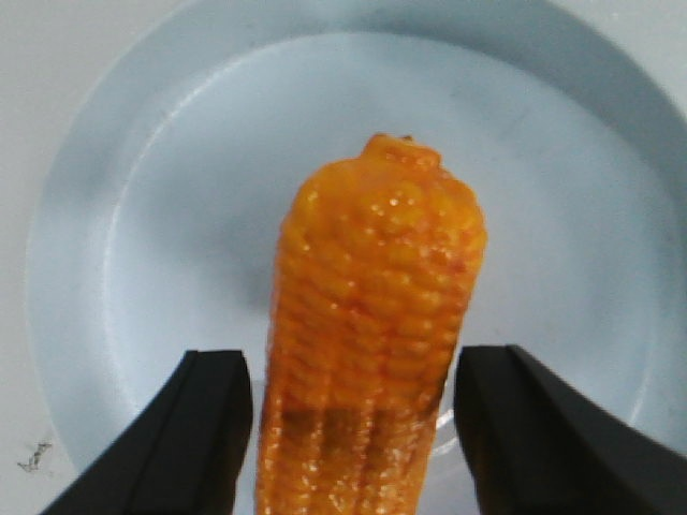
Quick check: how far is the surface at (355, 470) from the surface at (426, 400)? Around 2.2 cm, point to point.
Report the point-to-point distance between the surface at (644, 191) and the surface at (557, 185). My estimate is 1.9 cm.
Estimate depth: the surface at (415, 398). 10.8 cm, roughly.
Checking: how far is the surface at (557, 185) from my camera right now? Roughly 12.9 cm.
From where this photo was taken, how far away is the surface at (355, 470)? 11.2 cm, roughly.
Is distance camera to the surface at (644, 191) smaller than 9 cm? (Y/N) N
